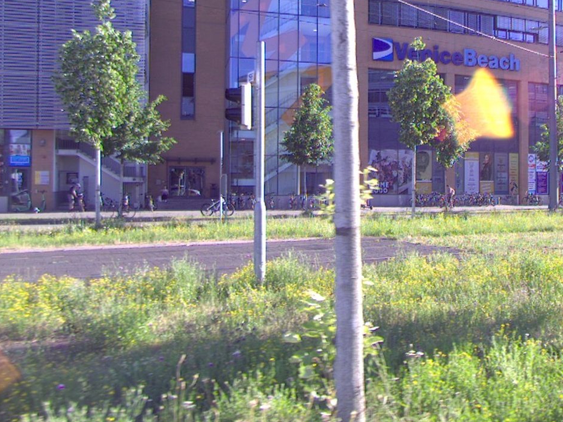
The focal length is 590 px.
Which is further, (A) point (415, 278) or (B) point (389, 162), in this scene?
(B) point (389, 162)

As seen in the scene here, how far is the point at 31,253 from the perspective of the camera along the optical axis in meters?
13.5

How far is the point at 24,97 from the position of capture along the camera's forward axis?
35505 millimetres

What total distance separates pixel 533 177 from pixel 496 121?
6.26m

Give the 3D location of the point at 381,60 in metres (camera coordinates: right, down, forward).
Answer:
(7.89, -11.36, 45.36)

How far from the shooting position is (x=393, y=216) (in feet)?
71.9

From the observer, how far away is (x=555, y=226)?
19970mm

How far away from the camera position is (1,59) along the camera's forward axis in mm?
35252

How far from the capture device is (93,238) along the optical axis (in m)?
15.7

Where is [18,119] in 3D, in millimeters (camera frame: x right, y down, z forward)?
(-14833, -5061, 35515)

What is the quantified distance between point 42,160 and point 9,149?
1810 mm

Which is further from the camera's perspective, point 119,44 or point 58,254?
point 119,44

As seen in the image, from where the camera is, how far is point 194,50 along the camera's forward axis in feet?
140

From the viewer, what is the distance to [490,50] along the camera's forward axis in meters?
47.9

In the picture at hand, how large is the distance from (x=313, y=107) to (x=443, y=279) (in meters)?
26.5

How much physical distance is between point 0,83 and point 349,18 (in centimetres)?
3673

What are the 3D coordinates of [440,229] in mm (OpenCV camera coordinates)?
(5070, 569, 18433)

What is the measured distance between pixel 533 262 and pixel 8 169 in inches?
1334

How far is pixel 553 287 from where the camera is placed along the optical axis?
7.11 meters

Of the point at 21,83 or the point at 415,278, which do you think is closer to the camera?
the point at 415,278

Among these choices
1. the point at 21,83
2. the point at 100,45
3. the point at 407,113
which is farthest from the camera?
the point at 21,83

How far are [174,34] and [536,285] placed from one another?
3885 cm

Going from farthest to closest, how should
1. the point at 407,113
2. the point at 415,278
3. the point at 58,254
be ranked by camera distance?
the point at 407,113, the point at 58,254, the point at 415,278
